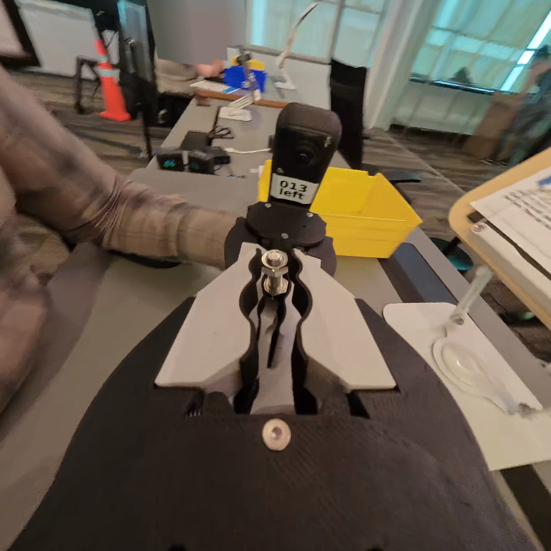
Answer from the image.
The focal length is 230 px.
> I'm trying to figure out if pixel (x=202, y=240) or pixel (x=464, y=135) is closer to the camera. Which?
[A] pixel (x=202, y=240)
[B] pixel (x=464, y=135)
A
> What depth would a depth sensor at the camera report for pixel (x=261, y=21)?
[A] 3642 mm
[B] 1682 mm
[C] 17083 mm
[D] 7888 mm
A
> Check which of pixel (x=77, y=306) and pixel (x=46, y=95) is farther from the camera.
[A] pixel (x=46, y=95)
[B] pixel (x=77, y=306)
A
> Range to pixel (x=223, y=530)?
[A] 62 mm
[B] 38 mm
B
